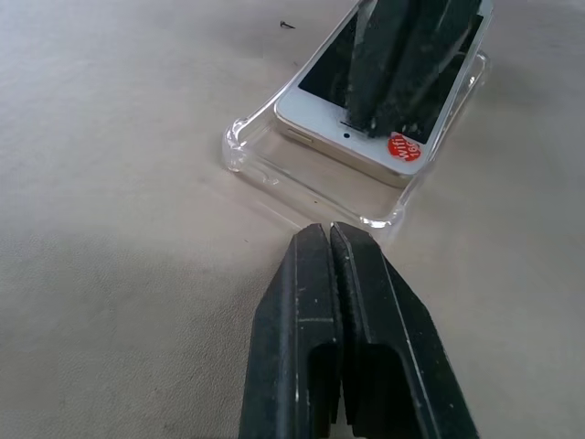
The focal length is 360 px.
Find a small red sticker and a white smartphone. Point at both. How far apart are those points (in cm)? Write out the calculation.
Small red sticker: at (406, 147), depth ~ 11.4 cm
White smartphone: at (322, 124), depth ~ 11.7 cm
Gap across the image ~ 2.8 cm
Depth gap = 11.7 - 11.4 = 0.3 cm
Straight-line distance = sqrt(gap across the image**2 + depth gap**2) = sqrt(2.8**2 + 0.3**2) = 2.8 cm
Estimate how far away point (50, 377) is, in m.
0.082
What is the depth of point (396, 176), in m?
0.113
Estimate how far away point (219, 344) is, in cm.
8.8
